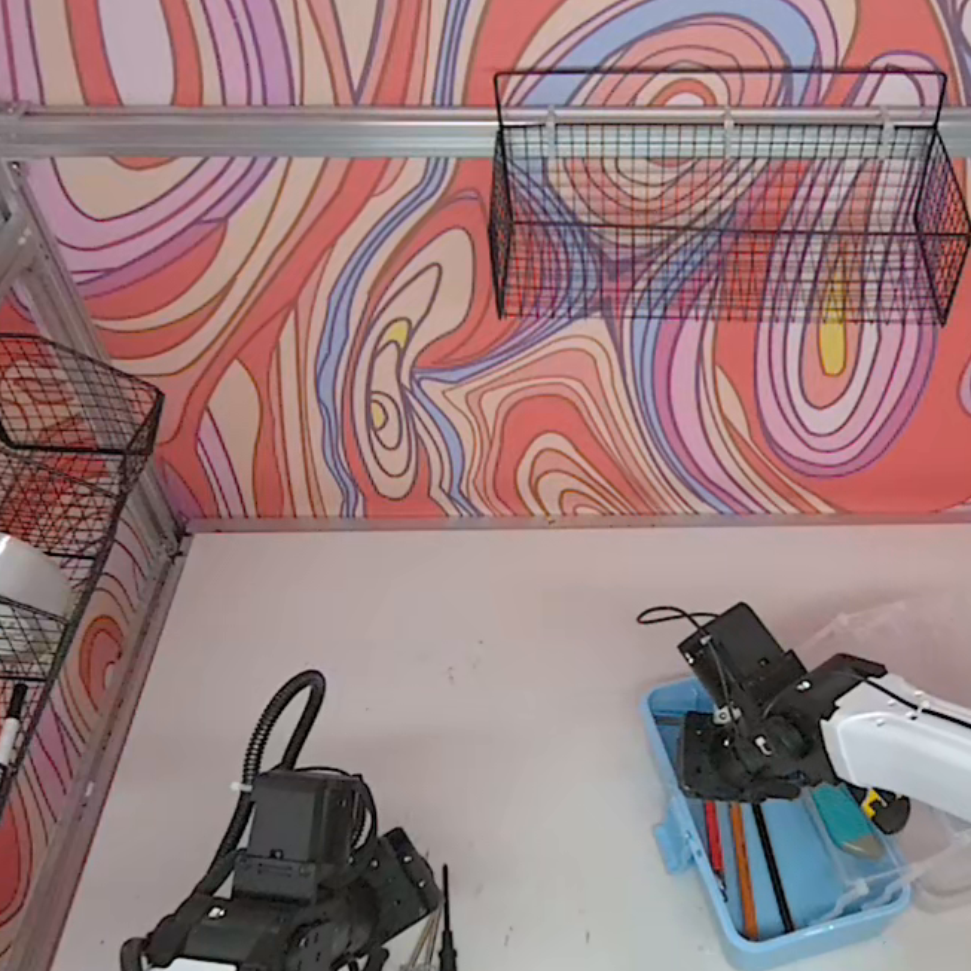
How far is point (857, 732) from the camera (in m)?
0.676
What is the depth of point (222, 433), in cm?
118.5
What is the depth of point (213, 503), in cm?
125.6
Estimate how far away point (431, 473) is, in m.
1.235
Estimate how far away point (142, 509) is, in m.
1.216
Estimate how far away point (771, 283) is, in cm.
106.6
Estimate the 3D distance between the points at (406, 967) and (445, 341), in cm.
60.9
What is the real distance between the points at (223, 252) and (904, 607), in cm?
72.0
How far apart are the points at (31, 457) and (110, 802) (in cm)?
33.0
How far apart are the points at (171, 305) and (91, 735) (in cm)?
43.7
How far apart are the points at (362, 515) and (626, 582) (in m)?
0.318
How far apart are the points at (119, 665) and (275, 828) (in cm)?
62.3
